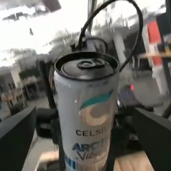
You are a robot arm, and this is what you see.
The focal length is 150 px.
Q: lateral offset of the can at (86, 114) from the end effector's fingertips. Measure in cm. right: 0.4 cm
How far forward is the can at (86, 114), measured from the fingertips along where the gripper points in cm? roughly 2.5 cm
